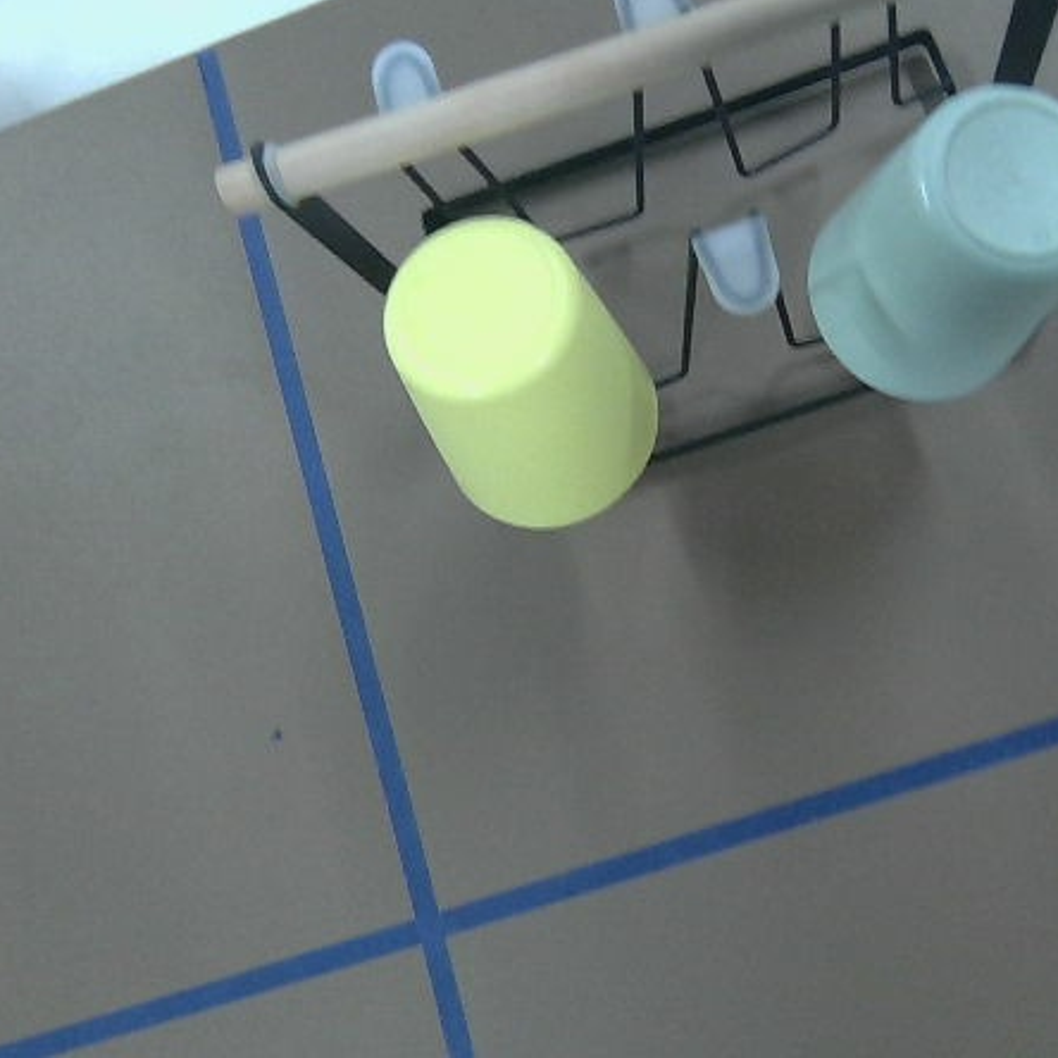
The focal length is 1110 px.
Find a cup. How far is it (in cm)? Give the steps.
Location: (937, 270)
Edges: (883, 162), (1041, 321)
Size in the image = sqrt((1041 - 883)^2 + (321 - 162)^2) = 224 px
True size: about 6.0 cm
Depth = focal length * true size / size in the image = 1110 * 6.0 / 224 = 29.7 cm
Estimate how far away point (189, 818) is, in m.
0.399
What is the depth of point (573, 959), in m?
0.379
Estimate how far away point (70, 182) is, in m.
0.513
